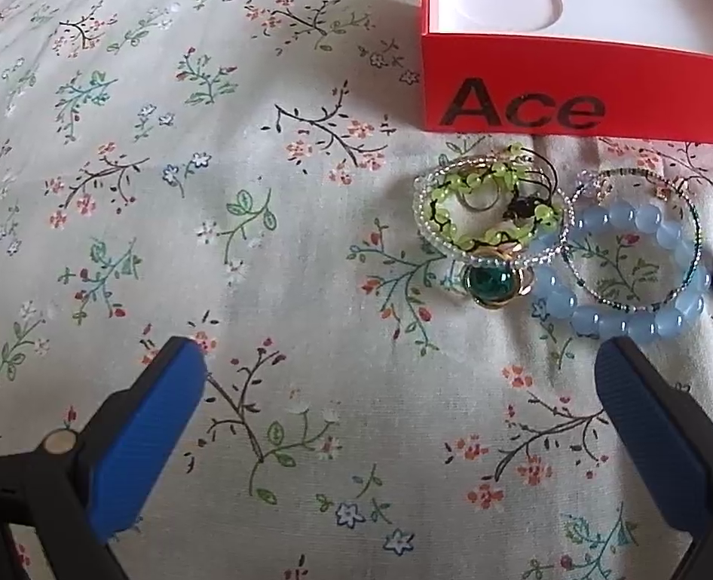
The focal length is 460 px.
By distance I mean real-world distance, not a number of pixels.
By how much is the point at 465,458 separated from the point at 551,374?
4.4 centimetres

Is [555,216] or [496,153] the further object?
[496,153]

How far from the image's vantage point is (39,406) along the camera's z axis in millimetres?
158

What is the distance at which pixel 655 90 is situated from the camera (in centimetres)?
14.7

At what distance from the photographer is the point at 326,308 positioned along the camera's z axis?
17.1cm

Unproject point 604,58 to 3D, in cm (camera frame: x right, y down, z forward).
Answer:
(9.1, -8.3, 13.7)

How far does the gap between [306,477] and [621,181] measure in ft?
0.557

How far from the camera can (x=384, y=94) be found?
202 millimetres

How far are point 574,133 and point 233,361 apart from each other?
0.172m

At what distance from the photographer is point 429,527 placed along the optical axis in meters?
0.135

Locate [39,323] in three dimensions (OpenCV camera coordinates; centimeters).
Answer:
(-14.0, 2.1, 17.1)

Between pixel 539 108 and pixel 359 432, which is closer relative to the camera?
pixel 359 432

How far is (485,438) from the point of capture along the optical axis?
0.145 m

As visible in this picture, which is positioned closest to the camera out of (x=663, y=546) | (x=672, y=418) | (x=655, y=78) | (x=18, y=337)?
(x=672, y=418)

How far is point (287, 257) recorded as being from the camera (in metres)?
0.180

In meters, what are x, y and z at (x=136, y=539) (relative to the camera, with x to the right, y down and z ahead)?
(-0.080, 0.094, 0.138)

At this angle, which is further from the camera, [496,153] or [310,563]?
[496,153]

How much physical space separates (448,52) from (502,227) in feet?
0.230

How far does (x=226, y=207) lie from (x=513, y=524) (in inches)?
6.33

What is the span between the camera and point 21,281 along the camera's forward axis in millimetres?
180

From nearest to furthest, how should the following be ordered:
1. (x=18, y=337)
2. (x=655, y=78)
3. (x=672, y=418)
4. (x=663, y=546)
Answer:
(x=672, y=418) → (x=663, y=546) → (x=655, y=78) → (x=18, y=337)

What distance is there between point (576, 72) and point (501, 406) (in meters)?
0.126

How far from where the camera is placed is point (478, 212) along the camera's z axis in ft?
0.582
